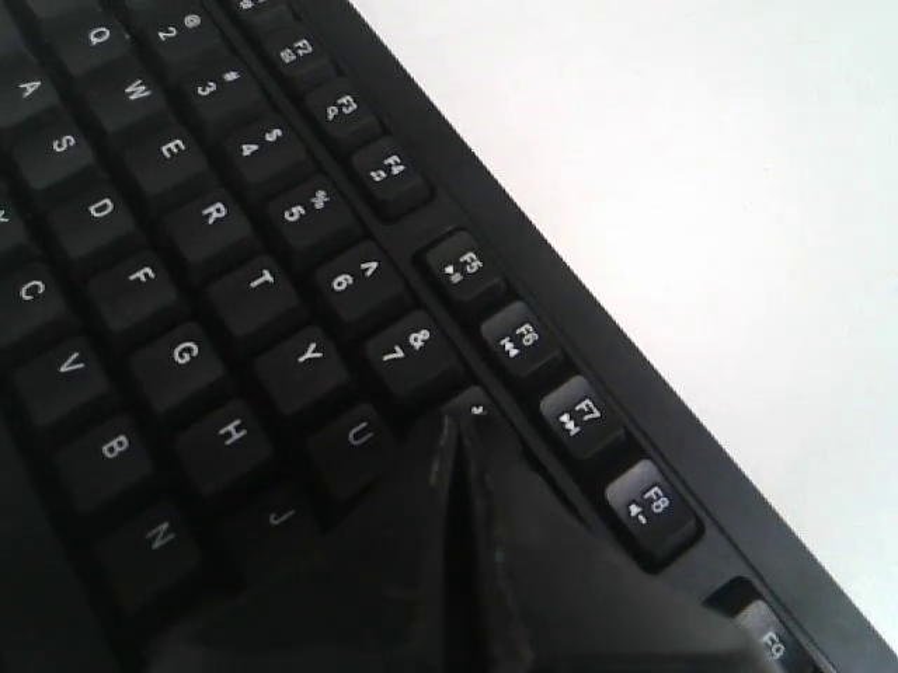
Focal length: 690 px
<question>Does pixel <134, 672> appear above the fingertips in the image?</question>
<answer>No.</answer>
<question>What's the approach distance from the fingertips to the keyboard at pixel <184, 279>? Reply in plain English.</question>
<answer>To be level with the keyboard at pixel <184, 279>, the gripper must still advance 0.034 m.</answer>
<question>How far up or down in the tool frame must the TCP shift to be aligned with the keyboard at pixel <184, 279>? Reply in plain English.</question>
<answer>The up/down offset of the keyboard at pixel <184, 279> from the tool axis, in the end effector's frame, is 0.030 m up.</answer>
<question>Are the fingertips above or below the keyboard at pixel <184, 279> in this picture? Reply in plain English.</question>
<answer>The fingertips appear below the keyboard at pixel <184, 279> in the picture.</answer>
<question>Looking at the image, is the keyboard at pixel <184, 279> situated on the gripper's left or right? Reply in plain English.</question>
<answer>Measured against the claw, the keyboard at pixel <184, 279> lies left.</answer>
